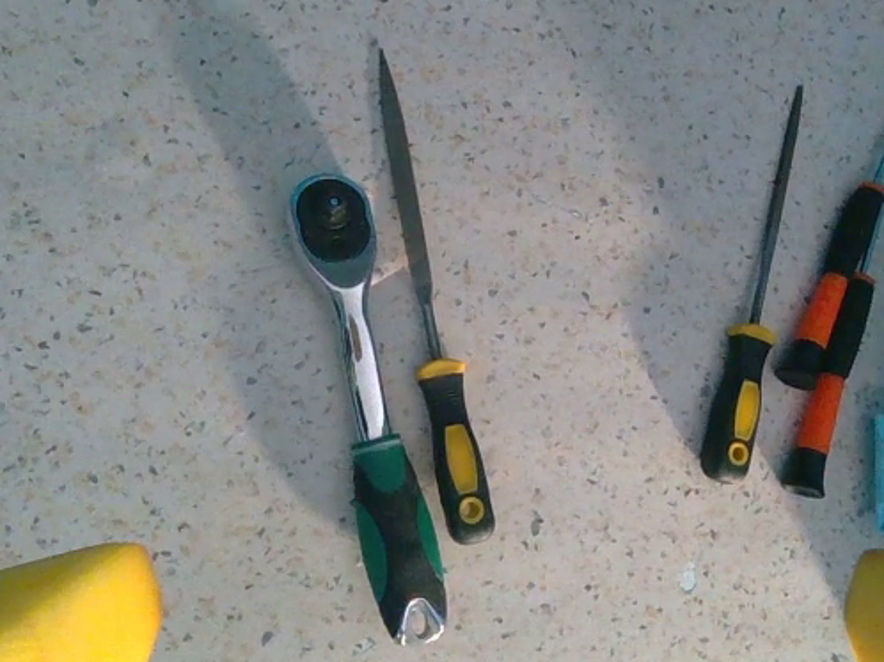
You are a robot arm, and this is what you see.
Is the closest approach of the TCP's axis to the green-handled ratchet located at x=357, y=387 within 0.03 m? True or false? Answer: False
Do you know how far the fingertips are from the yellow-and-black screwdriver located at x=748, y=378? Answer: Looks like 0.193 m.
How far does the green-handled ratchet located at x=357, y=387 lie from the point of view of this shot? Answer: About 0.225 m from the camera.
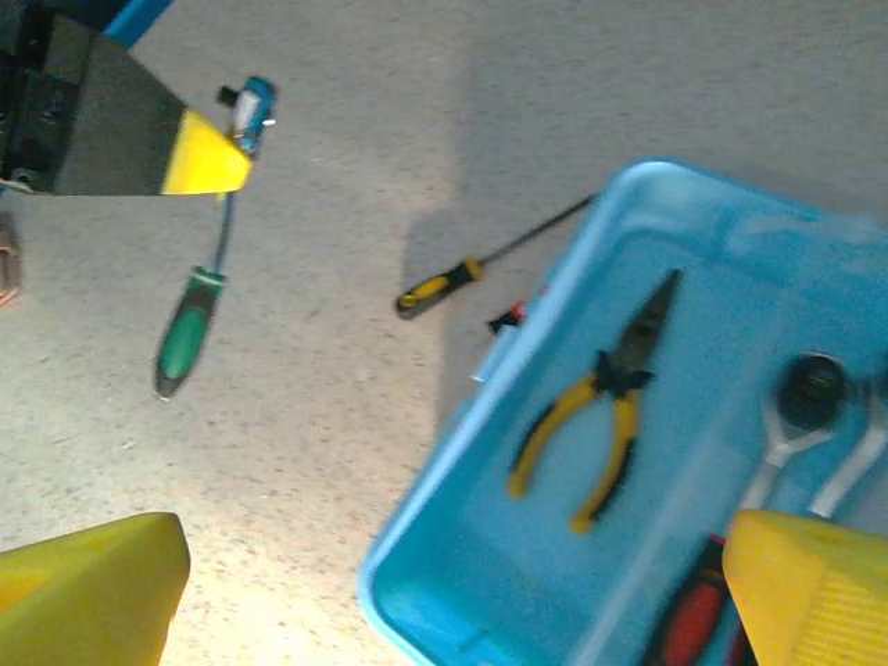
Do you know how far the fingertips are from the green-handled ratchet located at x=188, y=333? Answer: Looks like 0.199 m.
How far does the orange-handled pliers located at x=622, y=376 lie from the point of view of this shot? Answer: About 0.303 m from the camera.
